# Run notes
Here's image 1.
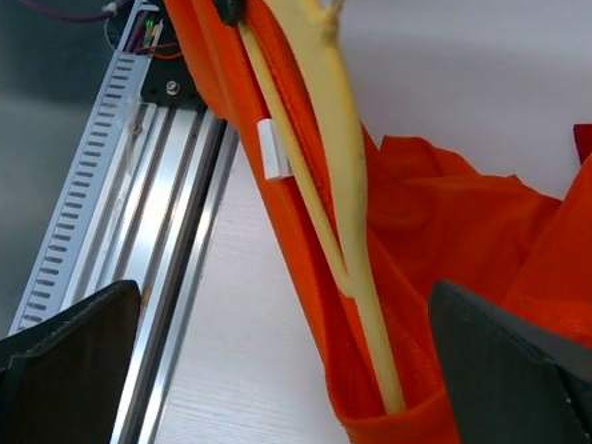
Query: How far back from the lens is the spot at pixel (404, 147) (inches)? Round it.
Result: Around 17 in.
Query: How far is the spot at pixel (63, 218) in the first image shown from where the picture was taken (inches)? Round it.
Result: About 19 in.
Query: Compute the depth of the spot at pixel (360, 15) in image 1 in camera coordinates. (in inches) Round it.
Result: It's about 21 in away.
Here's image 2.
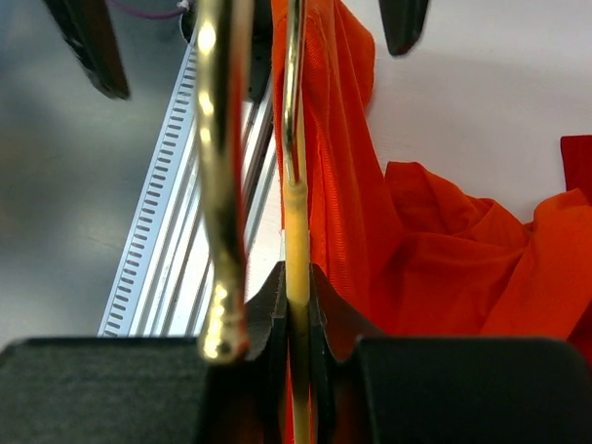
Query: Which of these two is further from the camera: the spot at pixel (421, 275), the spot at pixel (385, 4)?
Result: The spot at pixel (421, 275).
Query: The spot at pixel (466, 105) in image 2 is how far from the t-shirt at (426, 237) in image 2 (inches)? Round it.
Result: Around 6 in.
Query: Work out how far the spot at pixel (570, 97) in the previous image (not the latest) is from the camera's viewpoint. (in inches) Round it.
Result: Its depth is about 19 in.
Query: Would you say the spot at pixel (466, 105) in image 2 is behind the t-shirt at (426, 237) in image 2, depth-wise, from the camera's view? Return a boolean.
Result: true
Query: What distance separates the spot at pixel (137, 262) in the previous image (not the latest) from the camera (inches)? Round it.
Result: The spot at pixel (137, 262) in the previous image (not the latest) sits about 18 in away.
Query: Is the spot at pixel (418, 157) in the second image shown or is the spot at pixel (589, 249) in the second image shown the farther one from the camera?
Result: The spot at pixel (418, 157) in the second image shown, I'd say.
